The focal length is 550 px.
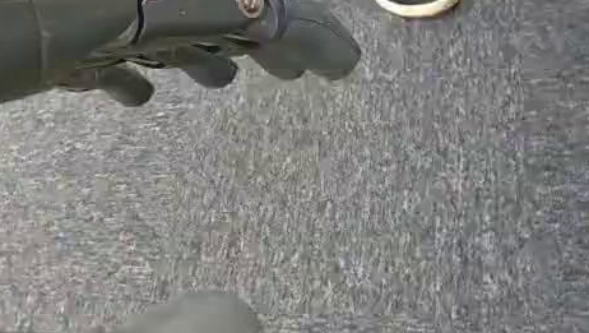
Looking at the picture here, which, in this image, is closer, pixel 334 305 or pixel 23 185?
pixel 334 305

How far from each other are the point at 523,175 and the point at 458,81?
168 millimetres

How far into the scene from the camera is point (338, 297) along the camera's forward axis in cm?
69.7

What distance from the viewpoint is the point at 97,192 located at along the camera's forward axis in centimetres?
96.9

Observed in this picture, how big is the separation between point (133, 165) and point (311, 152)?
345 millimetres

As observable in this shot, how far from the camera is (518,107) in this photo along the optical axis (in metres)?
0.746

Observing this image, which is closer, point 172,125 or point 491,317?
point 491,317

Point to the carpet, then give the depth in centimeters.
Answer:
[497,244], 66.6 centimeters

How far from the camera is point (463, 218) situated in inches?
27.33

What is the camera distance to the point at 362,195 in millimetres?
756

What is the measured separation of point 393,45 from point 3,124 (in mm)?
881

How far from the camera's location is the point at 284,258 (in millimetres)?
753

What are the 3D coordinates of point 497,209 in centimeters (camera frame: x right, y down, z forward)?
(23.8, 5.3, 68.7)

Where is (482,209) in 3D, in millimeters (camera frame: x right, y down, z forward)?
(223, 53, 693)

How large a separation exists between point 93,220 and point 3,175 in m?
0.318

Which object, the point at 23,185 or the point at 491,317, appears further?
the point at 23,185

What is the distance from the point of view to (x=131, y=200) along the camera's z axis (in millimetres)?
921

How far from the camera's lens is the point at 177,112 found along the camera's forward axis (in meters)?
0.972
